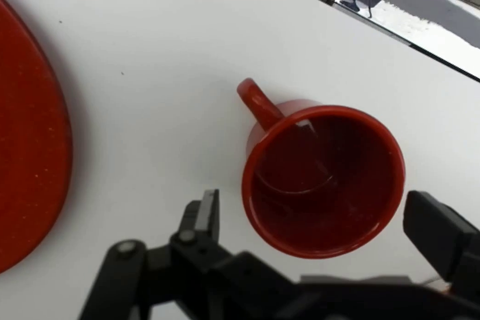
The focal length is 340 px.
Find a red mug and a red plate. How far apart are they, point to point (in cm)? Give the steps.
Red mug: at (325, 173), depth ≈ 26.9 cm
Red plate: at (12, 144), depth ≈ 25.3 cm
Offset across the image ≈ 23.9 cm
Depth offset = 26.9 - 25.3 = 1.6 cm
Distance = √(offset across the image² + depth offset²) = √(23.9² + 1.6²) = 24.0 cm
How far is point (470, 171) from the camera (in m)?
0.282
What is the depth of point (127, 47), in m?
0.240
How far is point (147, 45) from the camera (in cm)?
24.0
